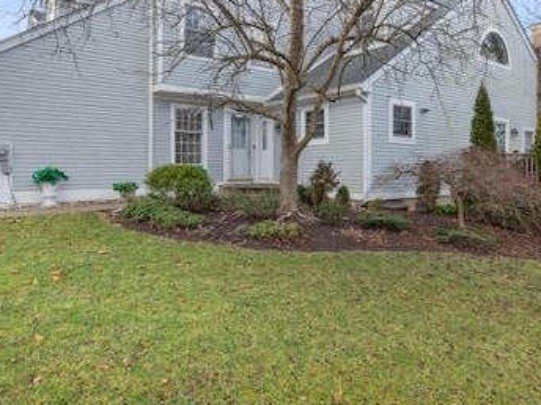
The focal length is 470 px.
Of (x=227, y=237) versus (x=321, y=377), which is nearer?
(x=321, y=377)

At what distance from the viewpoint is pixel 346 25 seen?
23.6 feet

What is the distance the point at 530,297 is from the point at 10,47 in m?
10.5

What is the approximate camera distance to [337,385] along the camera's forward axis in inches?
132

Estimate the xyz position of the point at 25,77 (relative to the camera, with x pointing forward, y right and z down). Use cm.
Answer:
(1003, -529, -273)

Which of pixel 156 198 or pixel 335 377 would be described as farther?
pixel 156 198

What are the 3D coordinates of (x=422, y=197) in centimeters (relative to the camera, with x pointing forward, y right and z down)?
(1134, 371, -16)

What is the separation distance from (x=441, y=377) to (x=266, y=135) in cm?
1059

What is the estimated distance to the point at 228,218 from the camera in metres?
8.70

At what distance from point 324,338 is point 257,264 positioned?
2138 mm

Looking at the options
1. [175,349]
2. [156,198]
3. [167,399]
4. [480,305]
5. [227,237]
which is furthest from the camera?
[156,198]

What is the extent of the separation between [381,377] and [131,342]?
1.94 metres

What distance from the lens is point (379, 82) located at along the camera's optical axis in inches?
448

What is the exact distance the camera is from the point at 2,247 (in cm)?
654

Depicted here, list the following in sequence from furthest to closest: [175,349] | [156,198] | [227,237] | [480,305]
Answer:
[156,198]
[227,237]
[480,305]
[175,349]

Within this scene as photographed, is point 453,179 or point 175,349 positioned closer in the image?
point 175,349

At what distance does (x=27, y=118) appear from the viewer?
33.3 ft

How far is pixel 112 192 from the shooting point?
11469 mm

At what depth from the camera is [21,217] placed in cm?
873

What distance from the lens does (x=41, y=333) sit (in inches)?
156

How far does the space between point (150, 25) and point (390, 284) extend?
830cm

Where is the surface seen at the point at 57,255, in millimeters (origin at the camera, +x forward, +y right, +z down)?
(6207, -2761, 664)

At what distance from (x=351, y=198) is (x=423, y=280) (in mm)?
5886
